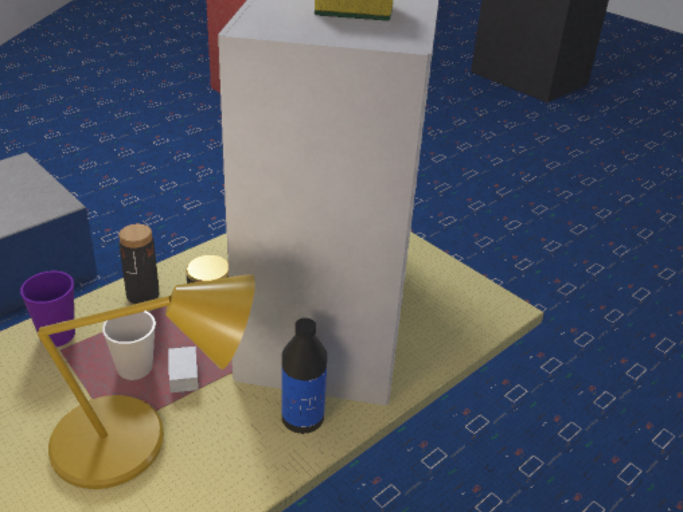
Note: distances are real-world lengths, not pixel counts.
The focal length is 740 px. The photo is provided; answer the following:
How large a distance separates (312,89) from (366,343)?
412mm

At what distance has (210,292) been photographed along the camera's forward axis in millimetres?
933

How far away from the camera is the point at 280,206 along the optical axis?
1001 mm

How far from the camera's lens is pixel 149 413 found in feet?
3.706

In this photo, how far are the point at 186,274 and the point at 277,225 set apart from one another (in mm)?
427

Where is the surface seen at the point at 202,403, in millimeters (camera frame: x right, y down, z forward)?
(-220, 232, 1176)

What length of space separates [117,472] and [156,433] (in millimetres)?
81

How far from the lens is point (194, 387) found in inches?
46.92

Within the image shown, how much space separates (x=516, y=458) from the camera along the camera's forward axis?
2.070 metres

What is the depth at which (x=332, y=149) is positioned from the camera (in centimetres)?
93.8

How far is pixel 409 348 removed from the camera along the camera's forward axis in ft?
4.273

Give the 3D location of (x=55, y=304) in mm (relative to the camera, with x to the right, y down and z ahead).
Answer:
(-465, 79, 1194)

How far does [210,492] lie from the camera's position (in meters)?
1.050

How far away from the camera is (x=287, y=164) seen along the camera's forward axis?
0.961 meters

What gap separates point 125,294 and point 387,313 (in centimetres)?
55.2

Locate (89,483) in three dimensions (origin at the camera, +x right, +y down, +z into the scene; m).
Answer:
(-0.348, 0.312, 1.030)

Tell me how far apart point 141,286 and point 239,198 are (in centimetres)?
41.0
